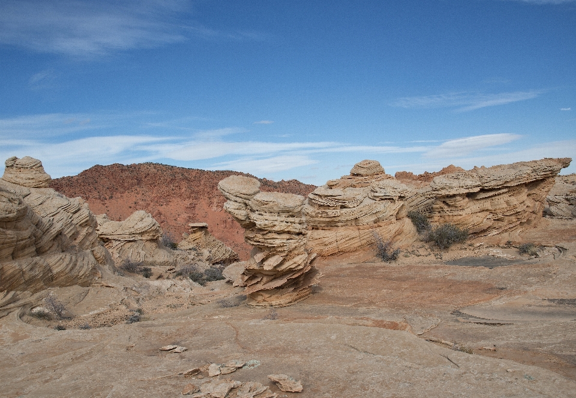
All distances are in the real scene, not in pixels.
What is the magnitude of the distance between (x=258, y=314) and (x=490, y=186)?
11.7 metres

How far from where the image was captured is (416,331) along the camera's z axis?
7.09 metres

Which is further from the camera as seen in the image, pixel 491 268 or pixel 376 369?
pixel 491 268

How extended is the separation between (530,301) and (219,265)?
15274 mm

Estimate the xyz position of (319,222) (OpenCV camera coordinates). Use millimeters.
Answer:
(1234, 916, 16375)

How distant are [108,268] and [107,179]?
40.1 metres

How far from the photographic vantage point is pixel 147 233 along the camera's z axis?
19.1 metres

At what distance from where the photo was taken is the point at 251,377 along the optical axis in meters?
4.77

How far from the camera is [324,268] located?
15.1 m

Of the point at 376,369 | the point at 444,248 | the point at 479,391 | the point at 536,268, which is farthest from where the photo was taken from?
the point at 444,248

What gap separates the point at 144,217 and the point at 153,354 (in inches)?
575

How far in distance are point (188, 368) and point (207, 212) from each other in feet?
129

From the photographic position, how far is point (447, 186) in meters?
16.5

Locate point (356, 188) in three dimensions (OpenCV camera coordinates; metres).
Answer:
(2.92, -0.44, 17.91)

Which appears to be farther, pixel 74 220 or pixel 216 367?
pixel 74 220

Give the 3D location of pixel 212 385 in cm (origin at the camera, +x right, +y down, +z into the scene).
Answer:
(-81, 200, 448)

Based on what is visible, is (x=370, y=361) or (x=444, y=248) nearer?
(x=370, y=361)

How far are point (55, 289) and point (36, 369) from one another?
5.73 m

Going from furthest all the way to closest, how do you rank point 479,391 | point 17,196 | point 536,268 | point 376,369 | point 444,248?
point 444,248 > point 536,268 > point 17,196 > point 376,369 > point 479,391

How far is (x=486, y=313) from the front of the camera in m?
8.55

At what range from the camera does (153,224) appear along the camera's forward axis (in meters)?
19.4

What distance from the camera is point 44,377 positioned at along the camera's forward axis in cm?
502

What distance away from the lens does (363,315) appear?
8586mm
